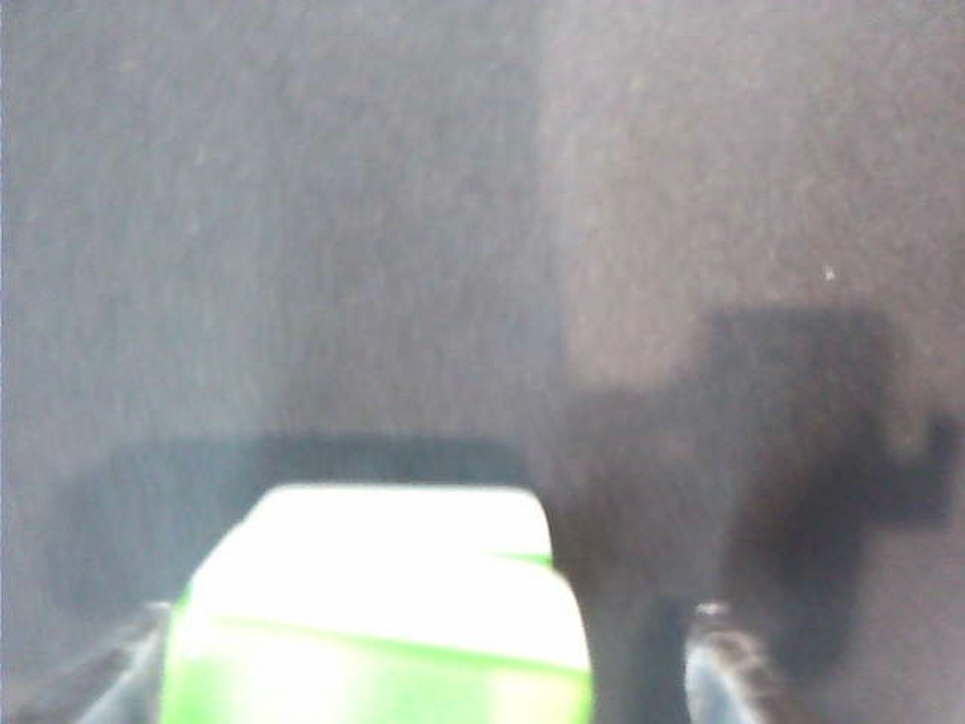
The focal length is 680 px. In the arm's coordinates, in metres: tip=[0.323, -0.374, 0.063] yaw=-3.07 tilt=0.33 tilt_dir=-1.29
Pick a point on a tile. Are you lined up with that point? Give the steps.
Tile: pixel (379, 619)
Spot straight below the gripper: (449, 566)
Offset right in the picture ≈ -0.002 m
Offset up in the picture ≈ 0.014 m (measured parallel to the ground, though from here the point appears below the landing spot)
Picture right, in the arm's axes = (cos(yaw), sin(yaw)) = (cos(-3.07), sin(-3.07)) = (-0.997, -0.072)
Picture up, in the arm's axes = (-sin(yaw), cos(yaw)) = (0.072, -0.997)
Move = offset right × picture right + offset up × picture up = -0.002 × (-0.997, -0.072) + 0.014 × (0.072, -0.997) = (0.003, -0.014) m
Goal = tip + move = (0.323, -0.374) + (0.003, -0.014) = (0.326, -0.388) m
Length of the move = √(0.003² + (-0.014)²) = 0.014 m
Lined up (within 0.02 m)? 0.014 < 0.02, so yes
